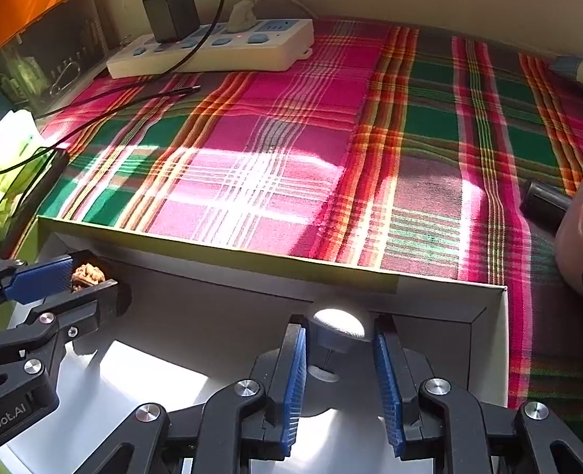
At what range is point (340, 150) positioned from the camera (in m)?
0.19

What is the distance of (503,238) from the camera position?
0.464ft

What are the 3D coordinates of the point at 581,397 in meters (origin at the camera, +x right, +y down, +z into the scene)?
(0.127, 0.073, 0.090)

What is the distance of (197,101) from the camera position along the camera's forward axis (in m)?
0.25

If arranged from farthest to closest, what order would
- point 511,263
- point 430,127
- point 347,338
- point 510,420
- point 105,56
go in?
point 105,56, point 430,127, point 511,263, point 347,338, point 510,420

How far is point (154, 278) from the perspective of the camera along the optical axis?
159 mm

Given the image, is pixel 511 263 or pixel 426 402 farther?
pixel 511 263

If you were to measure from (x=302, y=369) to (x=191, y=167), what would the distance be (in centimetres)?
15.4

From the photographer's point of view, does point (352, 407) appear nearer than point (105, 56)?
Yes

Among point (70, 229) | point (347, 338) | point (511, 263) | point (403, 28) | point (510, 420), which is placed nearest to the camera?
point (510, 420)

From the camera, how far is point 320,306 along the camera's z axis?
115 millimetres

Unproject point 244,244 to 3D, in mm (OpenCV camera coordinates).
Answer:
(-24, 4, 165)

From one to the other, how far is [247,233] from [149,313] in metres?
0.07

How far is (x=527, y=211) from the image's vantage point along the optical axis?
0.15 metres

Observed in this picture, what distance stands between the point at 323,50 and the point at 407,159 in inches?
6.81

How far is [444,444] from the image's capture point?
0.06 meters

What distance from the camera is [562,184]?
0.15m

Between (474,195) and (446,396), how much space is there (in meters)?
0.12

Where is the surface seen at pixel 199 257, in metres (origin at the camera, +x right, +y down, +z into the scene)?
(-0.038, 0.008, 0.133)

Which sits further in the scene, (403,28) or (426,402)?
(403,28)

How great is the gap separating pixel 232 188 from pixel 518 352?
172mm

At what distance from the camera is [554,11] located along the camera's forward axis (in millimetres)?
199

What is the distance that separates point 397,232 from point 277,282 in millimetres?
65
